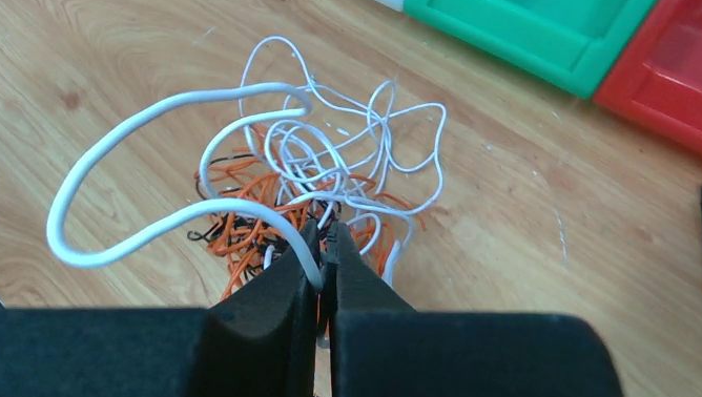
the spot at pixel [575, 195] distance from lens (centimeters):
25.3
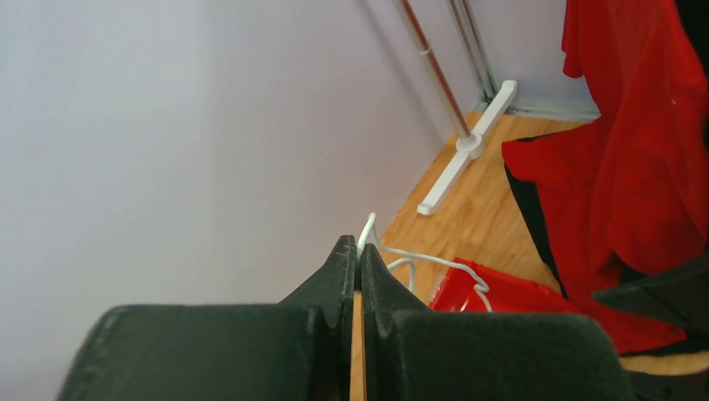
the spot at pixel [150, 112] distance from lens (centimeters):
43.3
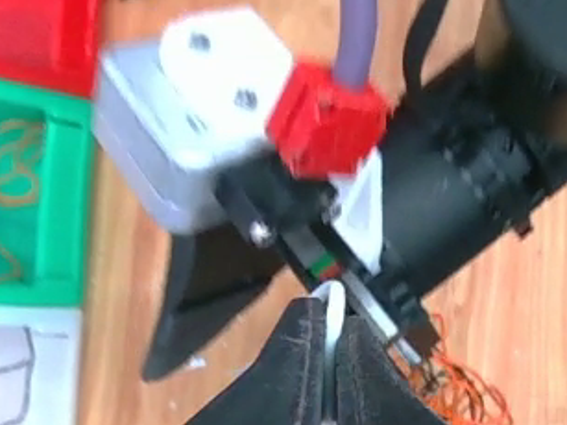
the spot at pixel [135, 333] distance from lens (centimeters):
48.8
